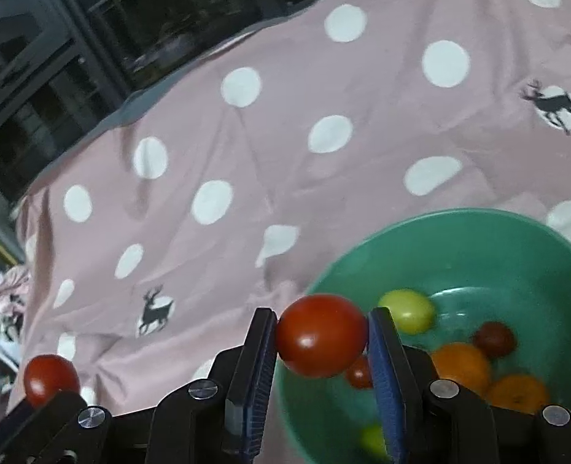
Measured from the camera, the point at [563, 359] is 7 in away.
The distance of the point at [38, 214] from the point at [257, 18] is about 36 in.
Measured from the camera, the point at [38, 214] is 26 in away.
